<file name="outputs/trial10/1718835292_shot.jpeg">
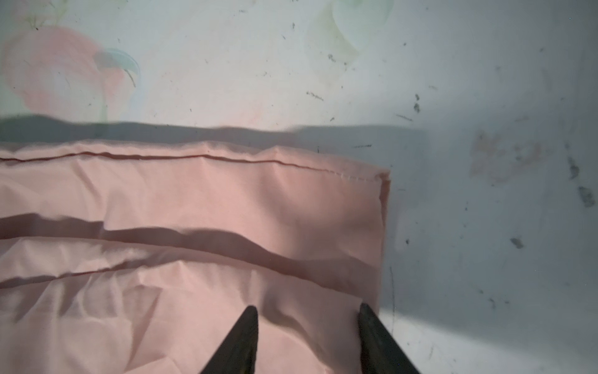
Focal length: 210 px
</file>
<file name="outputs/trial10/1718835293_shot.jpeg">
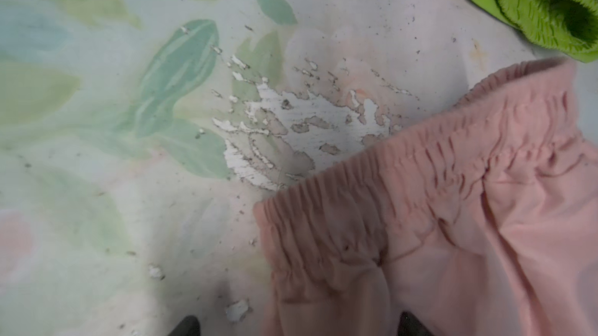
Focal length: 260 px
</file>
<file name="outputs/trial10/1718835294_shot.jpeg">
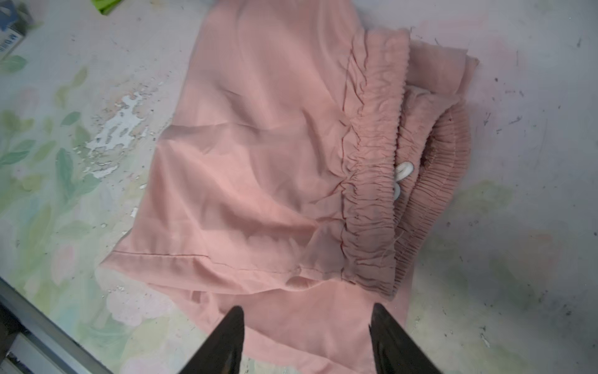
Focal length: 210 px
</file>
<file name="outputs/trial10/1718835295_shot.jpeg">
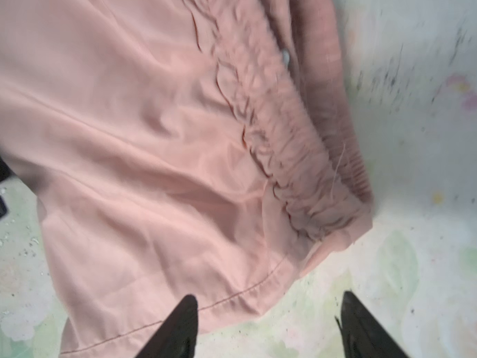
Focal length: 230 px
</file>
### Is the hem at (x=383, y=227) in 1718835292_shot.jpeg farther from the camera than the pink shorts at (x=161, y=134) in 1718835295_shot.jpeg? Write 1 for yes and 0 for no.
0

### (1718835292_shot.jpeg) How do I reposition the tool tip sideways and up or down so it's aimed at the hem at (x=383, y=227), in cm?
Right: 4 centimeters, up: 2 centimeters

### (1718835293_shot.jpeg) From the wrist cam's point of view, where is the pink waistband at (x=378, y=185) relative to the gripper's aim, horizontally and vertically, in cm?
Right: 4 centimeters, up: 3 centimeters

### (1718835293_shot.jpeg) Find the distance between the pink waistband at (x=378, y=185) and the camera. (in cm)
12 centimeters

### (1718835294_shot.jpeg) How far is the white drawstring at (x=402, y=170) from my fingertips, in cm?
12 centimeters

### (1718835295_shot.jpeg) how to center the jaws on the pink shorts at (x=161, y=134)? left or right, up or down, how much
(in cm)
Left: 7 centimeters, up: 4 centimeters

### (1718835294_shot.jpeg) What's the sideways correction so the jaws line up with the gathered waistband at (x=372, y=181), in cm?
Right: 6 centimeters

